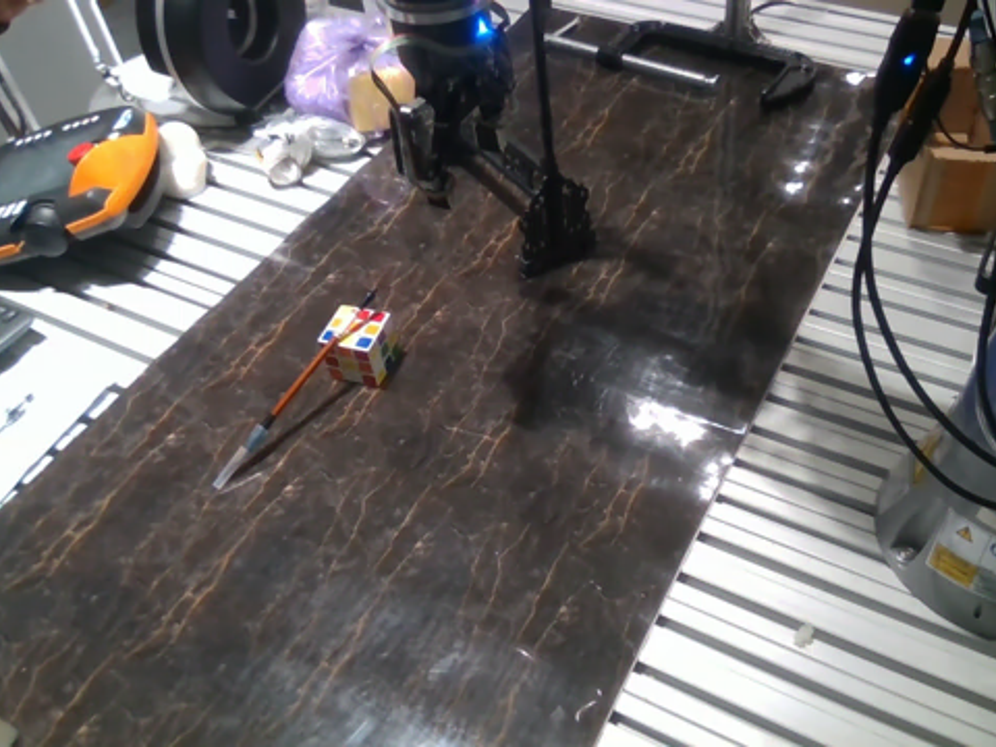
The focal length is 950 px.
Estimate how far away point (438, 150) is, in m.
0.76
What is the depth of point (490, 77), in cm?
83.1
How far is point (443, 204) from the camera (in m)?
0.80
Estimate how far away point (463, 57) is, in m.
0.71
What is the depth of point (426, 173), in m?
0.75
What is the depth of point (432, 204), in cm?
79.5
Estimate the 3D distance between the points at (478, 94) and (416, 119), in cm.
8.9
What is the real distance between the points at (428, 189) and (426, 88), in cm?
8.6
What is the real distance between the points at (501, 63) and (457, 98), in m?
0.08
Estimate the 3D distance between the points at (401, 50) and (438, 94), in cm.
4.1
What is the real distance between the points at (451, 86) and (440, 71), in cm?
3.0
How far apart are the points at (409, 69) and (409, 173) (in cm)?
7.8
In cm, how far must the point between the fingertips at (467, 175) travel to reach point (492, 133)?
4.6
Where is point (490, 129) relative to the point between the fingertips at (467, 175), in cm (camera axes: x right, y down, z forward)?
1.9, -4.2, 0.9
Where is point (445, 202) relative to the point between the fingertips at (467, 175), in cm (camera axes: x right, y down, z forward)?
-1.4, 3.0, -3.7
